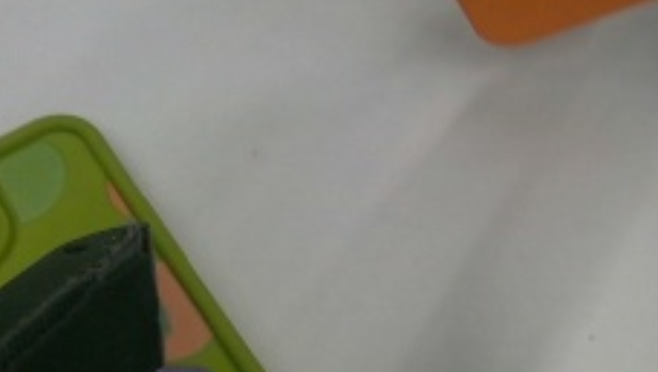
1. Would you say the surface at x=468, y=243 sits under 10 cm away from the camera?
No.
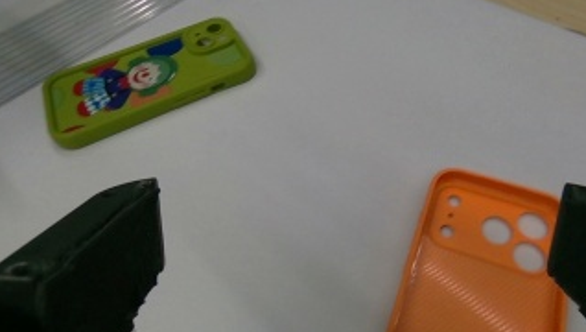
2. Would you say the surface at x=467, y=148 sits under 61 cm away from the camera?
Yes.
